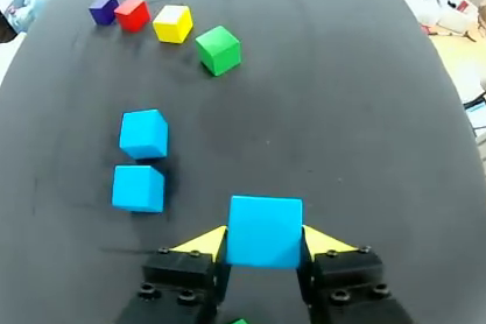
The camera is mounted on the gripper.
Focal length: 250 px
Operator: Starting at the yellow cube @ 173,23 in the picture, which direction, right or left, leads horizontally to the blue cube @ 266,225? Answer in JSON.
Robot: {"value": "right"}
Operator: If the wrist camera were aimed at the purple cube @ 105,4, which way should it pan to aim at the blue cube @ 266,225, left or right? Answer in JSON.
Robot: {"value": "right"}
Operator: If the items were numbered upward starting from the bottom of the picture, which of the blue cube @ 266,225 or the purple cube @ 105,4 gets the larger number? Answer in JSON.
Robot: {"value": "the purple cube"}
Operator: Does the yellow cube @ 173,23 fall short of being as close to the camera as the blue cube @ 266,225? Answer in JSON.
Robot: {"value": "yes"}
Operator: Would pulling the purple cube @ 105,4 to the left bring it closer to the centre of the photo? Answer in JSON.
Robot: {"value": "no"}
